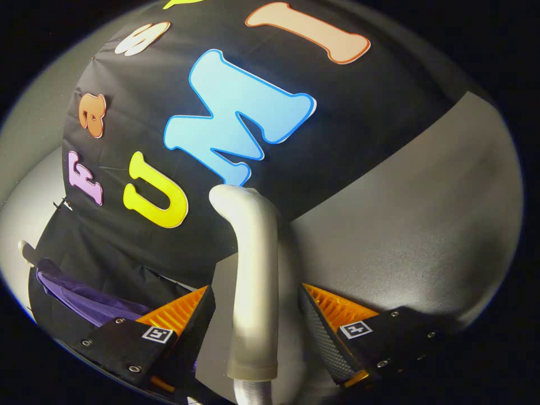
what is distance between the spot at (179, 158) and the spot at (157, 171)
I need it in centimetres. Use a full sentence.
The actual distance between the spot at (179, 158) and the spot at (157, 171) is close to 11.7 cm.
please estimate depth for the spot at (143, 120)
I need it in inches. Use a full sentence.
From the lens, the spot at (143, 120) is about 16.5 in away.
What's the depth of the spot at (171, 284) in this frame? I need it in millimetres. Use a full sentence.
The range from the camera to the spot at (171, 284) is 897 mm.
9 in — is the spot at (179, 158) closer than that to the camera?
no
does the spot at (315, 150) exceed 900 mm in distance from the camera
no
